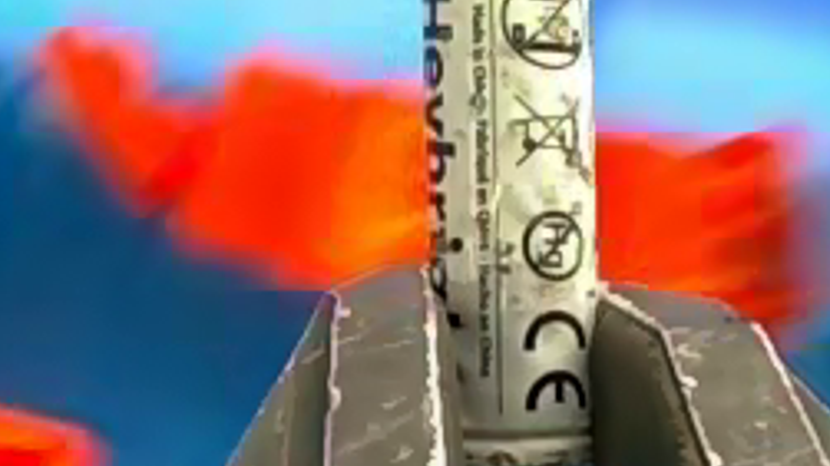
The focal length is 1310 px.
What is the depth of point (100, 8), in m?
0.217
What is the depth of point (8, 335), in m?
0.218
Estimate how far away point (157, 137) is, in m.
0.221
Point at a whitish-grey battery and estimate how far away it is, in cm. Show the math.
Position in the image: (504, 130)
Edge pixels: (427, 173), (592, 169)
Apparent span = √((592 - 427)² + (173 - 169)²) = 165 px
Real span ≈ 1.3 cm
Depth = focal length · real span / apparent span = 1310 · 1.3 / 165 = 10.3 cm
